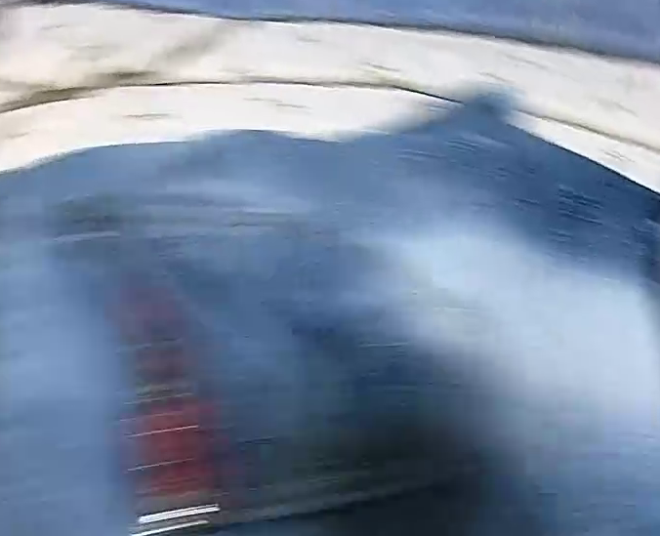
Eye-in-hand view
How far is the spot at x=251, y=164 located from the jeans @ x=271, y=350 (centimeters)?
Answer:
8.7 cm.
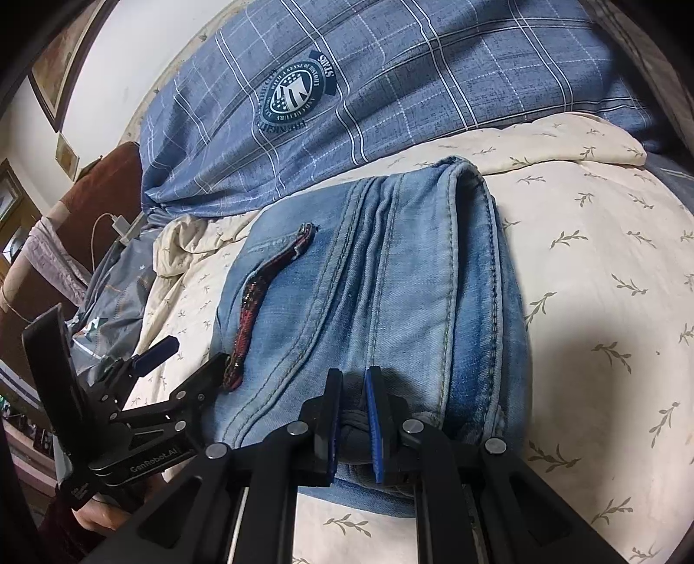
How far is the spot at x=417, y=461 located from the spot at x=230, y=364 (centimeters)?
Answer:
12.7 cm.
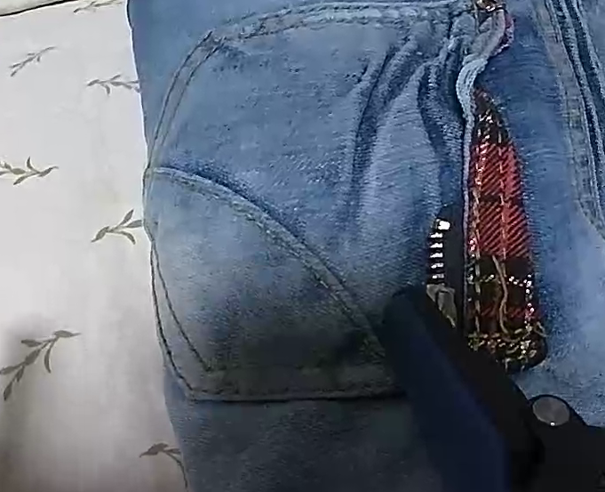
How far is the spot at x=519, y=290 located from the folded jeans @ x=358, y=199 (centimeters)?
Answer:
4.3 cm.
